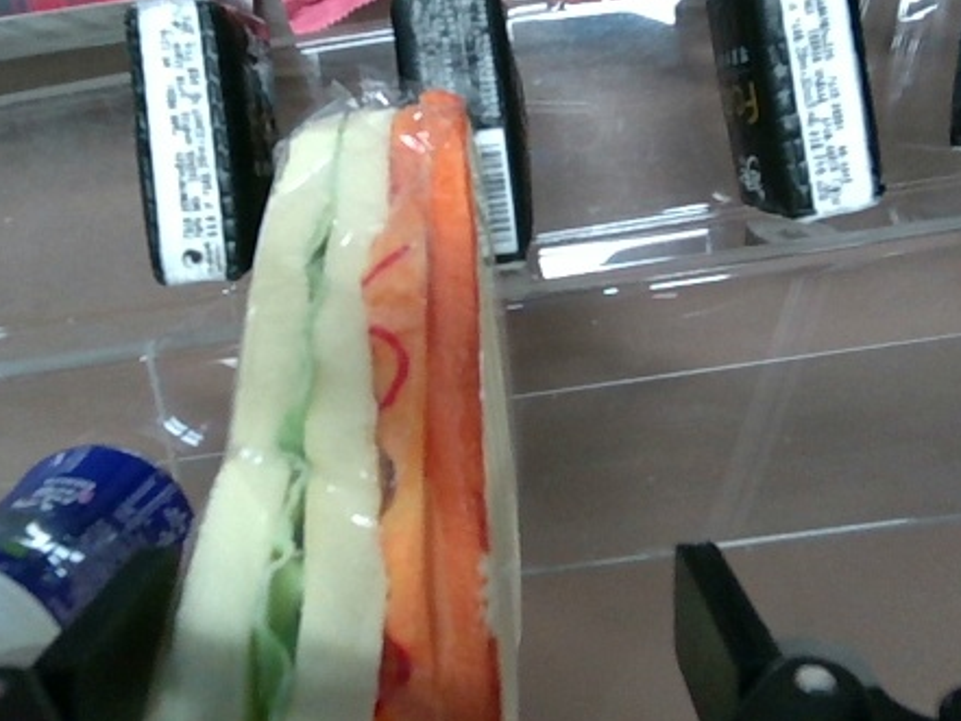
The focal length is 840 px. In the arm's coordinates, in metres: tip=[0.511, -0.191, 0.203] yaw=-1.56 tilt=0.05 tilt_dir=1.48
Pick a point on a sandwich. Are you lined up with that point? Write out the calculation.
Sandwich: at (362, 482)
Going straight down, the gripper lands at: (436, 552)
Gap right in the picture ≈ -0.011 m
Gap up in the picture ≈ 0.017 m
Picture right, in the arm's axes = (cos(yaw), sin(yaw)) = (cos(-1.56), sin(-1.56)) = (0.011, -1.000)
Picture up, in the arm's axes = (-sin(yaw), cos(yaw)) = (1.000, 0.011)
Move = gap right * picture right + gap up * picture up = -0.011 * (0.011, -1.000) + 0.017 * (1.000, 0.011) = (0.017, 0.011) m
Goal = tip + move = (0.511, -0.191) + (0.017, 0.011) = (0.528, -0.180) m
Length of the move = sqrt(0.017^2 + 0.011^2) = 0.02025 m
Lined up (within 0.02 m)? 0.02025 >= 0.02, so no
